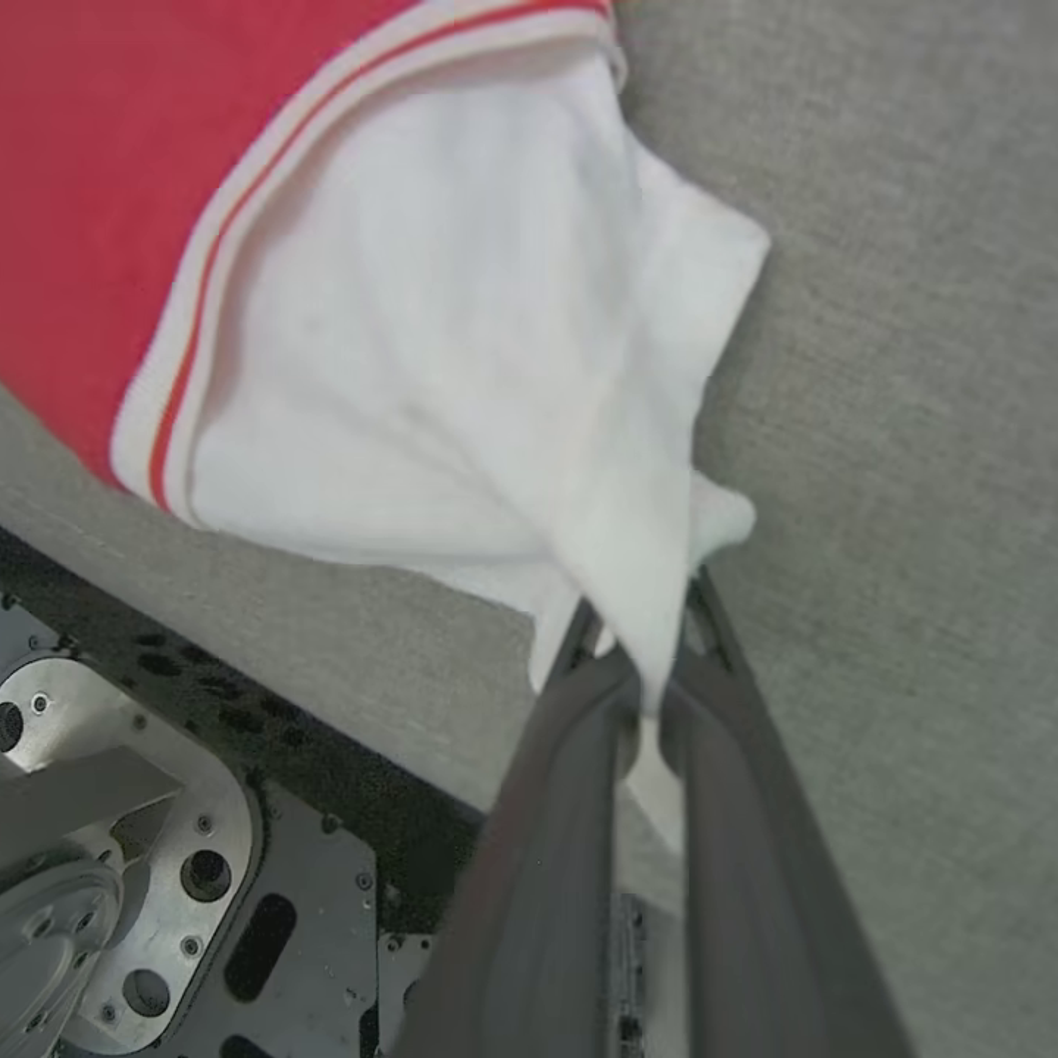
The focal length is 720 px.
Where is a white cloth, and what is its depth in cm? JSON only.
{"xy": [495, 276], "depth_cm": 12.0}
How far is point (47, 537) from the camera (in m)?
0.189
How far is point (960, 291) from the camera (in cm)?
12.3
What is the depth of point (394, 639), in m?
0.168
